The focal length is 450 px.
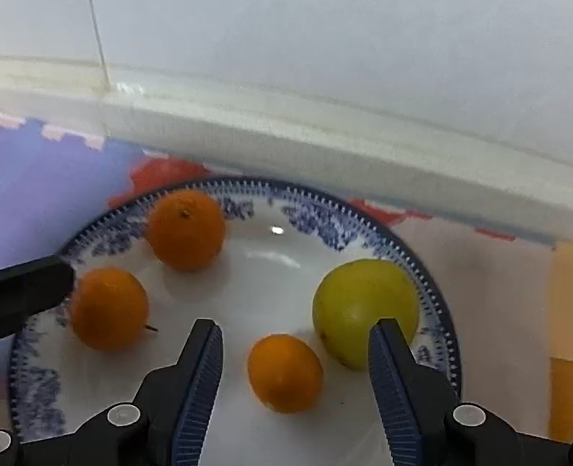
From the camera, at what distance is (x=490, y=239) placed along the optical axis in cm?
24.4

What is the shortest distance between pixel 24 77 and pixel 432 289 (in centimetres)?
32.7

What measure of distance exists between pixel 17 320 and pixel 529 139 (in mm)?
250

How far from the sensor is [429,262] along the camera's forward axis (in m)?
0.238

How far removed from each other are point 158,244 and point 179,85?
4.25 inches

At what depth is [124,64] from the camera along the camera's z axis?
0.264 meters

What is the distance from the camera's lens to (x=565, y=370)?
0.201 m

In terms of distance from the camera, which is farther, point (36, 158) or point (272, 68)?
point (36, 158)

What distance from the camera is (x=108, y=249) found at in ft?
0.769

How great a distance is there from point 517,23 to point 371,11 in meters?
0.071

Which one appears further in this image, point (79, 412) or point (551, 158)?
point (551, 158)

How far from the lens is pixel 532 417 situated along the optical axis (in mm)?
186

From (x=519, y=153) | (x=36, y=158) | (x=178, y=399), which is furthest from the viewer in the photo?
(x=36, y=158)

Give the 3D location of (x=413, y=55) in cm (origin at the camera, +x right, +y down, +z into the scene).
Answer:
(6.4, -8.9, 20.4)

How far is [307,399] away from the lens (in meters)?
0.182

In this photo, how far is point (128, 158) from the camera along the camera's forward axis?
28.7 cm

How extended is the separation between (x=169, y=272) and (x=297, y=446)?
11.3 centimetres

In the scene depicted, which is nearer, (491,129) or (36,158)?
(491,129)

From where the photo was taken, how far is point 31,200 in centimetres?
26.7

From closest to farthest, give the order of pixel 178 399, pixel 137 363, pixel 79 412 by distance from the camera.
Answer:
pixel 178 399, pixel 79 412, pixel 137 363

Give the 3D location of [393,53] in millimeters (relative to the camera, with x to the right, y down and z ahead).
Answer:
(54, -90, 208)

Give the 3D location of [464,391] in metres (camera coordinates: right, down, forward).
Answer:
(0.086, 0.079, 0.197)

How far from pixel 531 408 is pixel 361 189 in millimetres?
158
